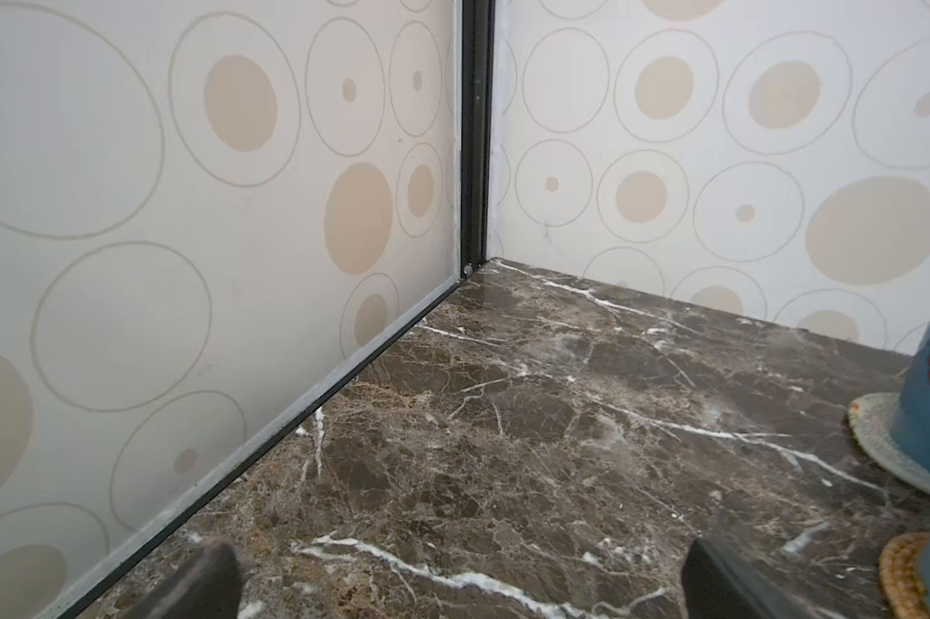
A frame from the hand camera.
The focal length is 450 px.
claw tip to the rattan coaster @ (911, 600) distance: 30.0 cm
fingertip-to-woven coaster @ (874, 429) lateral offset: Right 32.2 cm
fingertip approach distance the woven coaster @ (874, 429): 20.8 cm
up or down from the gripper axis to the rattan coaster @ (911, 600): Down
